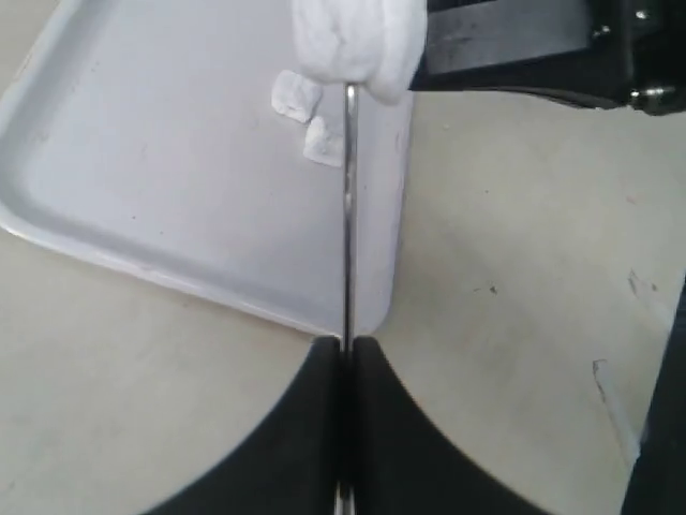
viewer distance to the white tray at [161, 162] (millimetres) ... 245
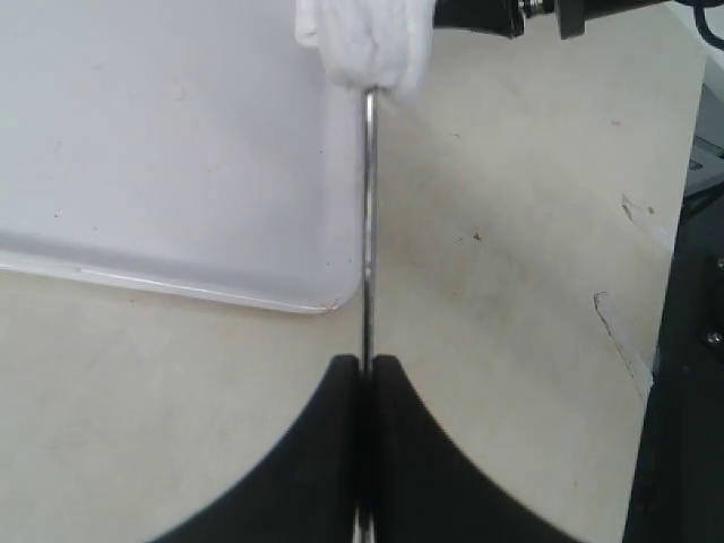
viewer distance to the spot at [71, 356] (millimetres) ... 202
